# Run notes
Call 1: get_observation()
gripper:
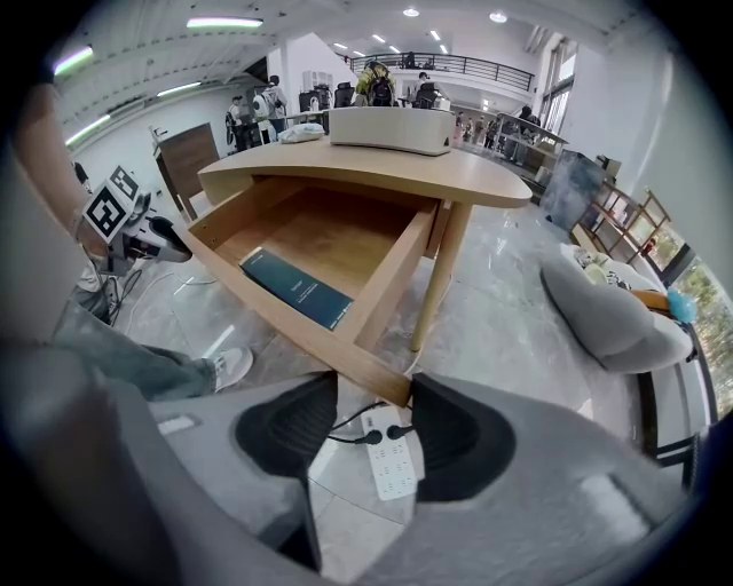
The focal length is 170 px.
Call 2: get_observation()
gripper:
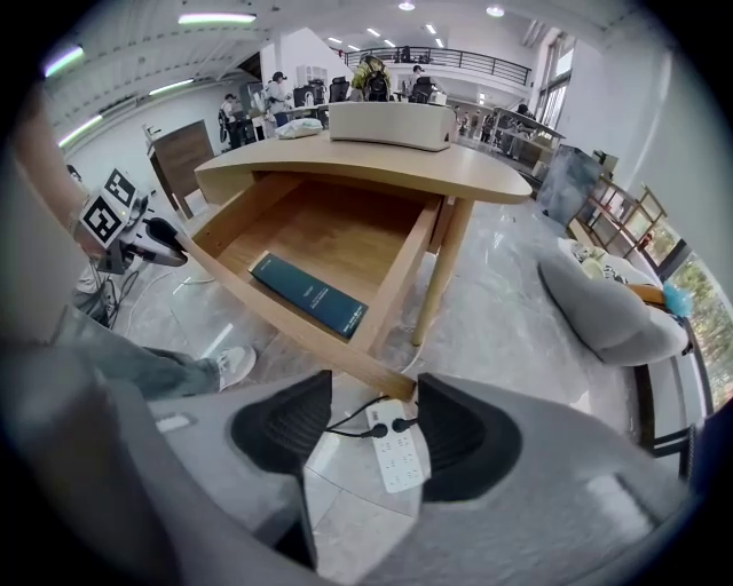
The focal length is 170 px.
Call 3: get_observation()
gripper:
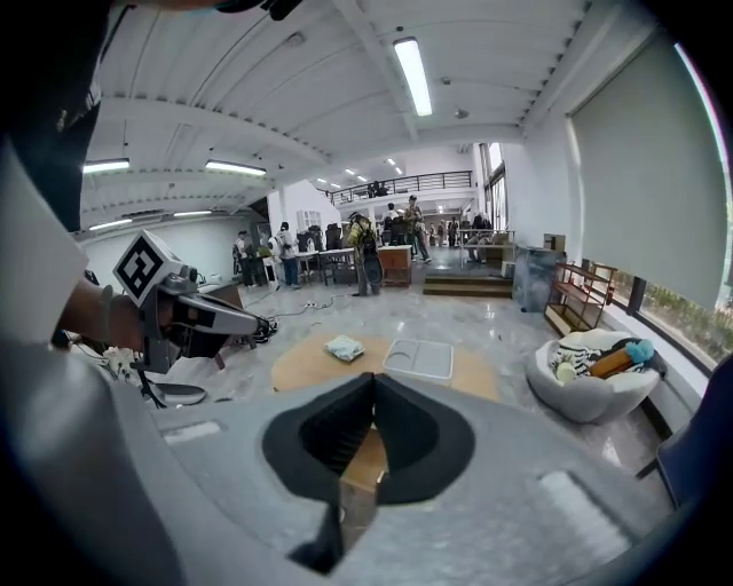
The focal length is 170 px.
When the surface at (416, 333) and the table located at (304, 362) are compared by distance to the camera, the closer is the table located at (304, 362).
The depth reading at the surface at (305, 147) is two hundred forty-six centimetres.
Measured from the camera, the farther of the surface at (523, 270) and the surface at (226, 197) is the surface at (226, 197).
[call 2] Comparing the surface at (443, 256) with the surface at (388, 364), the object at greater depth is the surface at (388, 364).
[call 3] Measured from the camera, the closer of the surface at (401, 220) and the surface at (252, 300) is the surface at (252, 300).
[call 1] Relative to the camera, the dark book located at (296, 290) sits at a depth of fifteen centimetres.
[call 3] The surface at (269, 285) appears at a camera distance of four hundred twenty-three centimetres.
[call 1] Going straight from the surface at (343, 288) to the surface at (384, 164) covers eighteen centimetres.
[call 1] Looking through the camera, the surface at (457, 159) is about twenty-nine centimetres away.
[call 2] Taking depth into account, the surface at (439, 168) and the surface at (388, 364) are forty-seven centimetres apart.
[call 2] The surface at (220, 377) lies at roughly thirty-six centimetres from the camera.
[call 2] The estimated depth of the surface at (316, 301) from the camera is nineteen centimetres.
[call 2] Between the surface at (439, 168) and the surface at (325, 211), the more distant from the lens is the surface at (325, 211).
